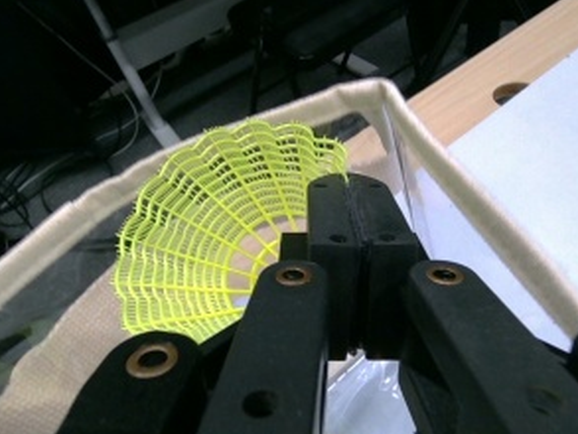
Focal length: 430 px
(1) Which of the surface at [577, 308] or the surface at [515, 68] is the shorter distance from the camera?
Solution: The surface at [577, 308]
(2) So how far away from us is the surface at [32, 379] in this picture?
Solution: 6.0 inches
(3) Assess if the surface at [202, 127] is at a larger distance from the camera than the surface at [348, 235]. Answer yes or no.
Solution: Yes
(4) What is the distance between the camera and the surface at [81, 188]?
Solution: 61.6 inches
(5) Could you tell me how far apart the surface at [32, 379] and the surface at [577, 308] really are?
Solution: 6.5 inches
